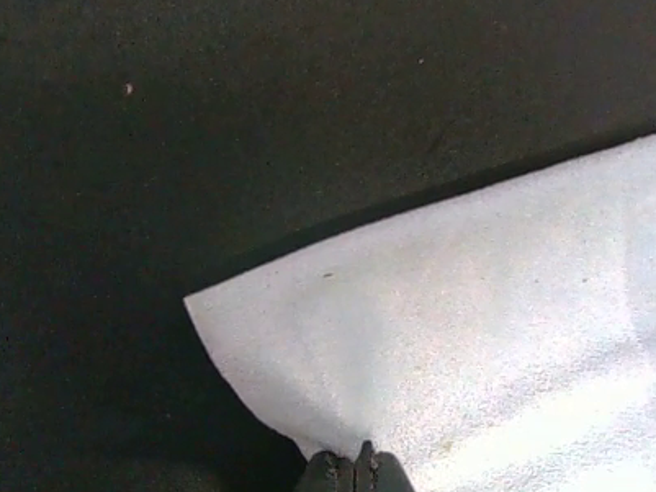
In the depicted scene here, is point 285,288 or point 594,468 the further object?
point 594,468

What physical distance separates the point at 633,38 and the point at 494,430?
0.235 feet

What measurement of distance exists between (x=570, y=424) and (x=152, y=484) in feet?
0.238

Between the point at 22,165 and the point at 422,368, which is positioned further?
the point at 422,368

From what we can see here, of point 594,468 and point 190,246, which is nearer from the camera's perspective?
point 190,246

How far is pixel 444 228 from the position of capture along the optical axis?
0.099 m

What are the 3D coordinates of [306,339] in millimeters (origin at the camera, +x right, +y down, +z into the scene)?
(-3, 14, 94)

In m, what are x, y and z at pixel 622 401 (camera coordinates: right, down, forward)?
(0.056, 0.029, 0.117)

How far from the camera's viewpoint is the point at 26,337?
8.2 centimetres

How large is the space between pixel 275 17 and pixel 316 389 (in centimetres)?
5.3

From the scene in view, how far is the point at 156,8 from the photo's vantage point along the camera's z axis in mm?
83

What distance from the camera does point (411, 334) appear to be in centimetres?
10.0

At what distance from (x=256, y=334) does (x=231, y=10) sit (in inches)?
1.74

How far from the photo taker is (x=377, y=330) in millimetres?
98

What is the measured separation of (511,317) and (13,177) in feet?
0.251

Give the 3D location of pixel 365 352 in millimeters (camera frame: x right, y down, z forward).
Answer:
(6, 16, 97)

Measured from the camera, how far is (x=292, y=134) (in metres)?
0.090

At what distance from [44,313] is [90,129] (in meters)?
0.024

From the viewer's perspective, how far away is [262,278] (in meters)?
0.091

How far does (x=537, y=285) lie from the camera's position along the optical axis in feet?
0.349

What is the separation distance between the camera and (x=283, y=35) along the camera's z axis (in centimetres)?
8.9
